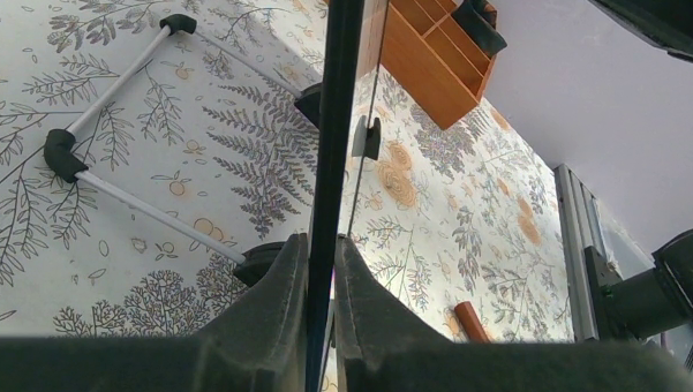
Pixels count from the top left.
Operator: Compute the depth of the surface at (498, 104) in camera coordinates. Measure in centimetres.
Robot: It's 80.7 cm away.
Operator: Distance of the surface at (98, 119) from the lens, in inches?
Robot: I'd estimate 9.9 in.
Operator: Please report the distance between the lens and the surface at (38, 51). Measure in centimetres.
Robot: Close to 24.7 cm.
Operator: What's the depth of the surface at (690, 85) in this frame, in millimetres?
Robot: Somewhere near 718 mm.
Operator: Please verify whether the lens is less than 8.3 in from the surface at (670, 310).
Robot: Nope
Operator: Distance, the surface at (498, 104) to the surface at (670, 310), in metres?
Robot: Just about 0.406 m.
